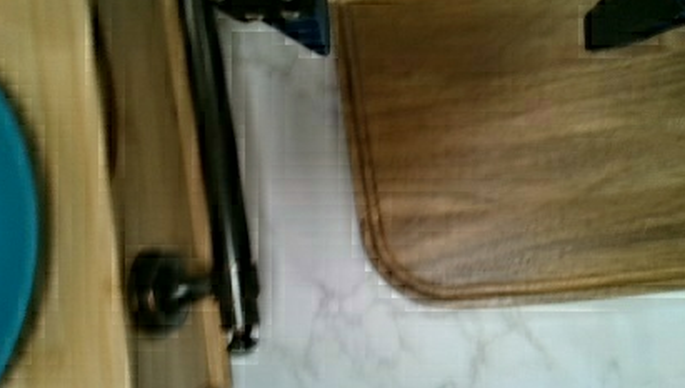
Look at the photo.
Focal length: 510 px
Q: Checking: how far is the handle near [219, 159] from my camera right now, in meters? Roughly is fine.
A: 0.29
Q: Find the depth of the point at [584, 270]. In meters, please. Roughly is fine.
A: 0.32
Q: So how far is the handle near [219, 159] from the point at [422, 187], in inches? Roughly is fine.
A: 5
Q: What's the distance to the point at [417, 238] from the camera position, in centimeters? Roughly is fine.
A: 34
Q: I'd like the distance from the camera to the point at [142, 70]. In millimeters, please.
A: 313
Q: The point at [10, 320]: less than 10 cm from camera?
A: No
